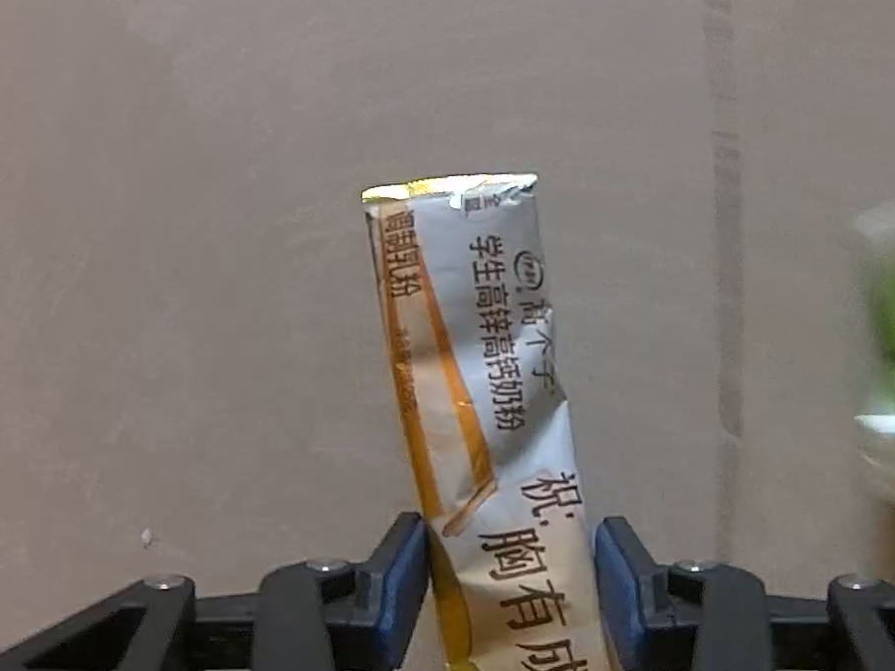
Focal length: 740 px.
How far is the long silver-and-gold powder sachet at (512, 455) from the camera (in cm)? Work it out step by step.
True span: about 2.8 cm
Edges: (411, 473), (574, 445)
Span in pixels = sqrt((574 - 411)^2 + (473 - 445)^2) = 165 px
Distance from the camera = focal length * true span / span in pixels = 740 * 2.8 / 165 = 12.6 cm
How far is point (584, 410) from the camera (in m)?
0.199
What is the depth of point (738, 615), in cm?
8.8
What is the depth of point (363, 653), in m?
0.099
